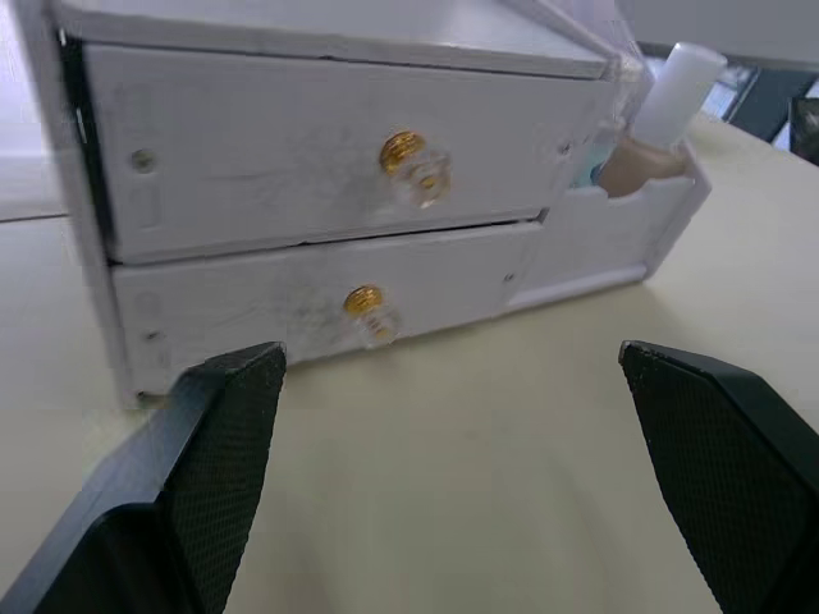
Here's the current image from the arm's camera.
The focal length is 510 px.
Of the two, the white cap seen at (692, 69) and the knob seen at (416, 169), the one nearest the camera is the knob.
Edge to edge, the knob seen at (416, 169) spans 1.8 cm.
The true width of the white cap seen at (692, 69) is 2.4 cm.
